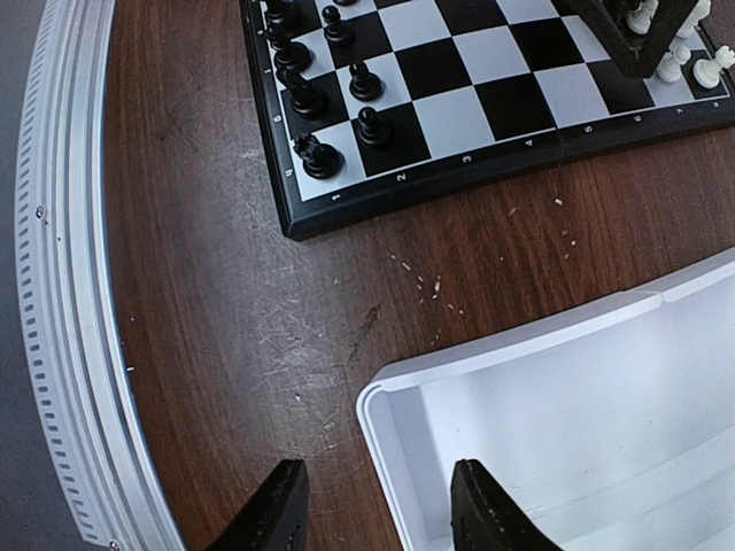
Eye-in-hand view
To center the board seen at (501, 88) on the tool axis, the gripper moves 6.0cm to the right and 10.1cm up.
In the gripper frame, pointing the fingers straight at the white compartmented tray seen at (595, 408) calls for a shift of 11.0cm to the right and 4.2cm down.
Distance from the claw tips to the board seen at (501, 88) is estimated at 17.4cm.
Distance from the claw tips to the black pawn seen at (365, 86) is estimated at 16.6cm.
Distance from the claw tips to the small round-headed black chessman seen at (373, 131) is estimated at 14.4cm.
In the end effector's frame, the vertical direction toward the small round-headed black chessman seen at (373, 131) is up.
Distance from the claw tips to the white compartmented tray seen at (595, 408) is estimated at 13.4cm.
